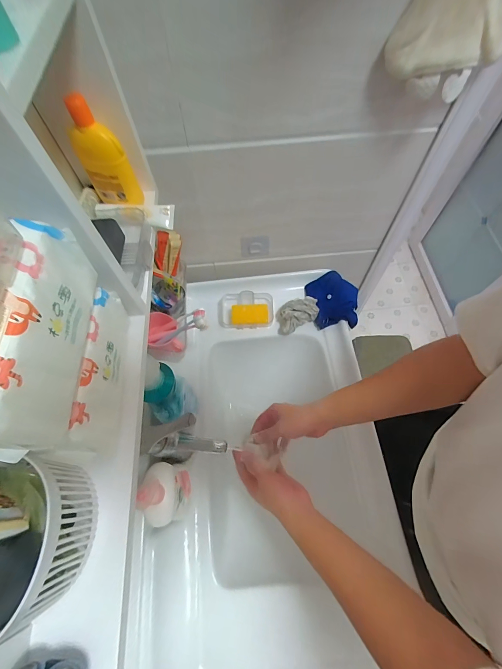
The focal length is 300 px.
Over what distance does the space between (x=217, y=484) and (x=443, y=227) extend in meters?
1.660

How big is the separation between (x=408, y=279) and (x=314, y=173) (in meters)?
1.327

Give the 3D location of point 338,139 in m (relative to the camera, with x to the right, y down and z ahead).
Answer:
(0.146, -0.327, 0.498)

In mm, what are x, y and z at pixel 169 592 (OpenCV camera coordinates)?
(-146, 461, 532)

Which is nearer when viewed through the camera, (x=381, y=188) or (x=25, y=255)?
(x=25, y=255)

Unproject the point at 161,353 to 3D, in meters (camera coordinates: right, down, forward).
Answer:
(-0.184, 0.039, 0.613)

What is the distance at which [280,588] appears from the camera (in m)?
0.527

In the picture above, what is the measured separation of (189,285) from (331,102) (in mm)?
478

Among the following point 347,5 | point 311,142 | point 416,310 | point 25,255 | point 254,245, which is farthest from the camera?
point 416,310

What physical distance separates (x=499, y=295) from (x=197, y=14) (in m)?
0.459

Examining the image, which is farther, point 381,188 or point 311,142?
point 381,188

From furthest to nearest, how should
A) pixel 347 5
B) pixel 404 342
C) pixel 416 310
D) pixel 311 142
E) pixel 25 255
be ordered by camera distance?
pixel 416 310
pixel 404 342
pixel 311 142
pixel 347 5
pixel 25 255

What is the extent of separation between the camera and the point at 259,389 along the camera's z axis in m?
0.792

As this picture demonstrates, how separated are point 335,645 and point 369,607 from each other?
0.784 ft

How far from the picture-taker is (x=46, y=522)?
7.89 inches

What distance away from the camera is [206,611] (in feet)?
1.683

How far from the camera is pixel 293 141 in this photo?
1.639ft

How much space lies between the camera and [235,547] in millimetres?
590

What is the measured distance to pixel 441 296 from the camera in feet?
5.263

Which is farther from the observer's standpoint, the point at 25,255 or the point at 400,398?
the point at 400,398

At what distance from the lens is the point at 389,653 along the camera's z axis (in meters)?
0.303

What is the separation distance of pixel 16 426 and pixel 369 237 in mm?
754

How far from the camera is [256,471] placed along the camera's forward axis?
0.513 metres
